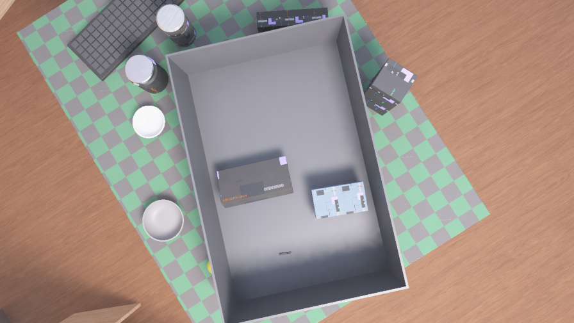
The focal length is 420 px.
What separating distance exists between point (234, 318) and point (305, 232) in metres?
0.27

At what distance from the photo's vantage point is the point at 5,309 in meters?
1.87

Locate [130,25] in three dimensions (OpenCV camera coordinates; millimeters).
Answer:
(-402, -348, 1070)

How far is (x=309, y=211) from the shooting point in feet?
3.45

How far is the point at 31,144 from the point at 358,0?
1.62m

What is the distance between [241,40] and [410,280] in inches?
54.04

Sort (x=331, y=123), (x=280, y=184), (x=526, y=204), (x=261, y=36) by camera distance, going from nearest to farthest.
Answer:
(x=261, y=36), (x=280, y=184), (x=331, y=123), (x=526, y=204)

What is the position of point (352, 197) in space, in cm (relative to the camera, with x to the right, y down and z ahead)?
(15.4, 8.5, 98.4)

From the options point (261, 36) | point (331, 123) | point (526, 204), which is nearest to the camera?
point (261, 36)

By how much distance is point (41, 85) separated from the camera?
190.4 cm

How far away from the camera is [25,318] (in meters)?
1.87

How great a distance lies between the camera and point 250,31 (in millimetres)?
1075

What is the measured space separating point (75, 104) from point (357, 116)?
0.72 m

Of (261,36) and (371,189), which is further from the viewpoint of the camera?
(371,189)

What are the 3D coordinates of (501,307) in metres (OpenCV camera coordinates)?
(0.933, 0.638, 1.815)

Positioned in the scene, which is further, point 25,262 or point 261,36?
point 25,262

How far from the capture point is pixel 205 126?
1.07 meters

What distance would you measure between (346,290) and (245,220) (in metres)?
0.30

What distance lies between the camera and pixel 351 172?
105.2cm

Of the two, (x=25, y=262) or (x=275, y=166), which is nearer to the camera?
(x=275, y=166)

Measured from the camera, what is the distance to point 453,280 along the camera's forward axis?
1.82m

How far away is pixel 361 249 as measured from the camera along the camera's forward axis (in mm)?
1045

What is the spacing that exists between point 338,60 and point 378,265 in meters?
0.53
